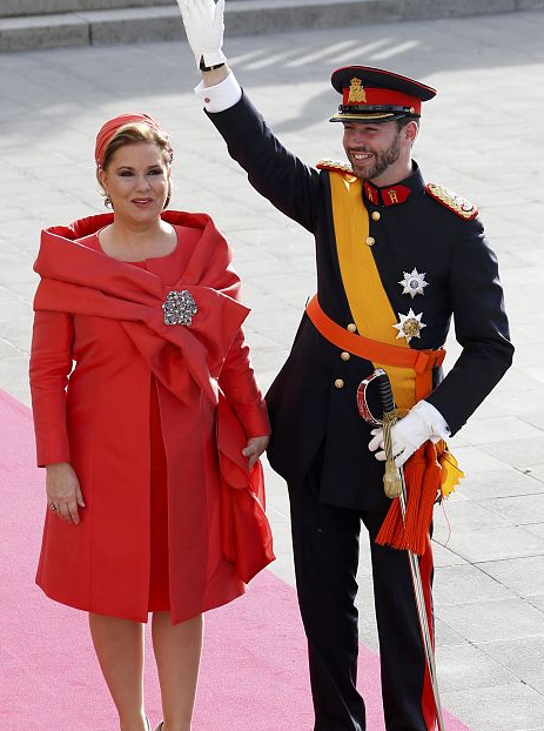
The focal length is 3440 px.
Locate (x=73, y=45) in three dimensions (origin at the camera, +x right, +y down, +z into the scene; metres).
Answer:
(-1.62, -2.61, 28.04)

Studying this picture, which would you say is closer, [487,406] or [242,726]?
[242,726]

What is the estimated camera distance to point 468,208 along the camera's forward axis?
827 cm

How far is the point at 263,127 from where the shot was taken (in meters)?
8.40

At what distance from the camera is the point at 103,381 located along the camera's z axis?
8.19 m

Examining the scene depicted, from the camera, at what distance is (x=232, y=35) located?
95.5 feet

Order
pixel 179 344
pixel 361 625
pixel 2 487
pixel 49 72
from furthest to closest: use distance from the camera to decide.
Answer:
pixel 49 72, pixel 2 487, pixel 361 625, pixel 179 344

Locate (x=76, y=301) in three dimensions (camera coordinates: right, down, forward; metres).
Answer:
(-0.46, -0.15, 8.08)

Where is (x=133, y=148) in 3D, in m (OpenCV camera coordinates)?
(-0.32, -0.51, 8.05)

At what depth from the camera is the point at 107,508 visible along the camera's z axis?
820 centimetres

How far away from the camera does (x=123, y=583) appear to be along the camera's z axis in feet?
26.8

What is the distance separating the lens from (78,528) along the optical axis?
8.25 metres

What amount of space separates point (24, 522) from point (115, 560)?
372cm

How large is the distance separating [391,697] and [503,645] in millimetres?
1812

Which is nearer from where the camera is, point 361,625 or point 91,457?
point 91,457

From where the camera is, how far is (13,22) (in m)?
27.8

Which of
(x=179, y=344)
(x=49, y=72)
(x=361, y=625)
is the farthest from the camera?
(x=49, y=72)

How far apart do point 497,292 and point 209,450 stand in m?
0.80

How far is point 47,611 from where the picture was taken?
1053 cm

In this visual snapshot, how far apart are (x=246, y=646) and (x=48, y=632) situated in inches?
23.5

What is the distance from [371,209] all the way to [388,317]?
0.28 meters

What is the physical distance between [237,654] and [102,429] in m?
1.98
